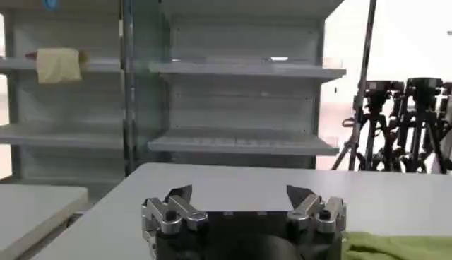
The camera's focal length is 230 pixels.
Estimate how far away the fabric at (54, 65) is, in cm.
99.0
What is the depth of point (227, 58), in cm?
140.5
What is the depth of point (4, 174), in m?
1.64
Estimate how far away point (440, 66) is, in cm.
157.9
